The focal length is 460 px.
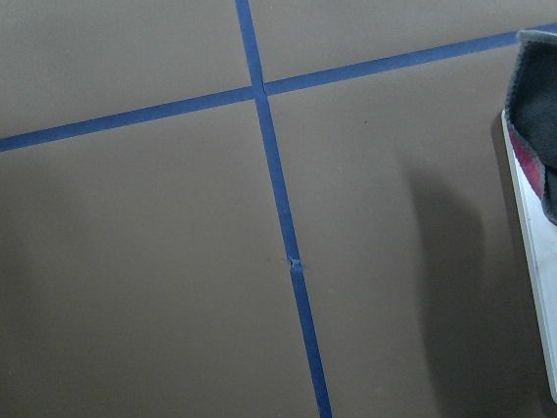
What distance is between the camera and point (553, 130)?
0.270 meters

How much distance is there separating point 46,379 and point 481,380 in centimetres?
33.6

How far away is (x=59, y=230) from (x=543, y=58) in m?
0.344

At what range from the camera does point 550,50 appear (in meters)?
0.251

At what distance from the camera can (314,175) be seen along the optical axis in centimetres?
34.5

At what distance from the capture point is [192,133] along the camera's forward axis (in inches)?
13.49

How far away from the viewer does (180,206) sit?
34.5 cm

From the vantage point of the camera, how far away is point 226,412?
0.353m

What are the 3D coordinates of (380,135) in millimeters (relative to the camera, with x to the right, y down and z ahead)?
(77, -55, 343)

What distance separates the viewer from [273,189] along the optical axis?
34.5 cm

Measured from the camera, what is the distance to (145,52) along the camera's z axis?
34.0 centimetres

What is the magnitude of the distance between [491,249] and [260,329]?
18.7 cm

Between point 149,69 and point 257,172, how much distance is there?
4.42 inches

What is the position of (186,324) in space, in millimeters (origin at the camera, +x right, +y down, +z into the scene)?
(-71, 89, 350)

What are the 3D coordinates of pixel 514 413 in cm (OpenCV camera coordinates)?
(18.4, 15.9, 35.4)

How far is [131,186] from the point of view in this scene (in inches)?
13.56

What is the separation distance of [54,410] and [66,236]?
0.449 feet

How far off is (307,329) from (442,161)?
164 mm
